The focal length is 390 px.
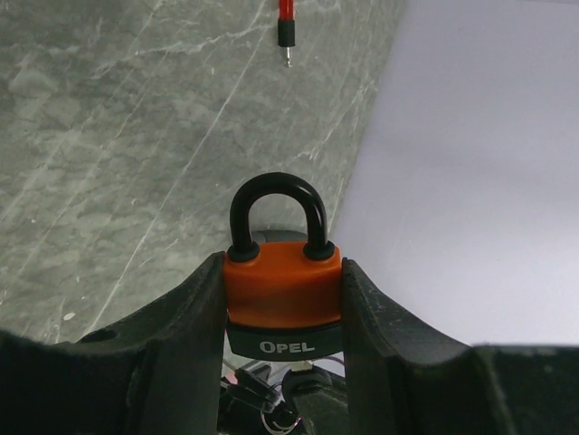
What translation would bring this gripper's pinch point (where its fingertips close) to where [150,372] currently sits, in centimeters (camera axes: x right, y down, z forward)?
(-2.4, 0.8, -8.1)

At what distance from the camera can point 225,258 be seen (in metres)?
0.137

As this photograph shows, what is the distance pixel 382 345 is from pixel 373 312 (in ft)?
0.057

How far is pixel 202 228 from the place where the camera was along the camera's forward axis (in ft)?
1.292

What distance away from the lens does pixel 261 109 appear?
1.382 ft

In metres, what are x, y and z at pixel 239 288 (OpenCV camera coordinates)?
(-0.017, 0.025, 0.137)

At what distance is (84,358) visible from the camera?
0.049 metres

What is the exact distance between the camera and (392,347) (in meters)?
0.069

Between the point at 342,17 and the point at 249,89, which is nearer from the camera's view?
the point at 249,89

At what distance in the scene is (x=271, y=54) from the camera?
0.407m

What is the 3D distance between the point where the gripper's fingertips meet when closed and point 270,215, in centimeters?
36.0

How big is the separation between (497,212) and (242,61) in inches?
20.82

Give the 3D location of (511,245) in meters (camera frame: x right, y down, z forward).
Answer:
(0.387, 0.048, 0.661)

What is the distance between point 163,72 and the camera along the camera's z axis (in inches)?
11.69

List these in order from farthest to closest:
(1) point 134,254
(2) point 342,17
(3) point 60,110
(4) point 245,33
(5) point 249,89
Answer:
1. (2) point 342,17
2. (5) point 249,89
3. (4) point 245,33
4. (1) point 134,254
5. (3) point 60,110

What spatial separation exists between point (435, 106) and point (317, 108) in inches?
12.58

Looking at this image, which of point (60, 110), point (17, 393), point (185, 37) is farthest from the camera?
point (185, 37)

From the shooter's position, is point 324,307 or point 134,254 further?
point 134,254

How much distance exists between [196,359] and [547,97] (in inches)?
30.05

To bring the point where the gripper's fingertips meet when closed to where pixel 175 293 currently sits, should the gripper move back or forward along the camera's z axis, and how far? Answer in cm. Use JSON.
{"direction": "back", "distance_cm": 4.5}

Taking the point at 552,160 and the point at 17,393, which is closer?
the point at 17,393

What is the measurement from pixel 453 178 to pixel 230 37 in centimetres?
51.5

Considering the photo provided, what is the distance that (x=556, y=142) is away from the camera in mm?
640

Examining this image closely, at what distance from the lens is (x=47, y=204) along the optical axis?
0.822 feet

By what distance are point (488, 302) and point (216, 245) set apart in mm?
510

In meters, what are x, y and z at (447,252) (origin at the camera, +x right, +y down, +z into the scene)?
(0.291, 0.064, 0.706)

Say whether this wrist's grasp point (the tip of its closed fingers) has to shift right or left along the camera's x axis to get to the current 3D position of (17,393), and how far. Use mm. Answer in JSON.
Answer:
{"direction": "left", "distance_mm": 29}
